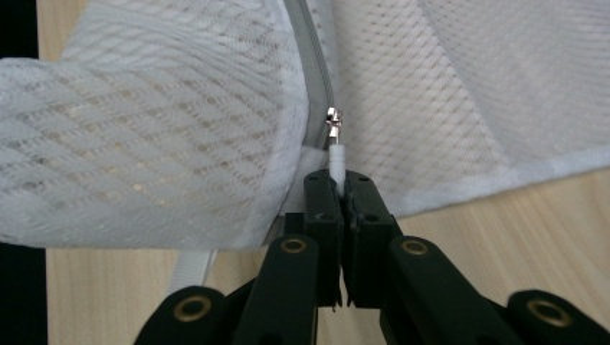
Prompt: What's the distance to the surface at column 504, row 135 from the camera position? In centimeters, please. Number only.
Response: 15.8

Prompt: Distance from the surface at column 228, row 265 to the surface at column 294, row 28? In centimeters, please. Number only.
Response: 10.1

Prompt: Check whether the surface at column 528, row 183 lies at a greater depth than the small metal slider. (Y/N)
Response: Y

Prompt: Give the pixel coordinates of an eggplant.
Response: eggplant not visible

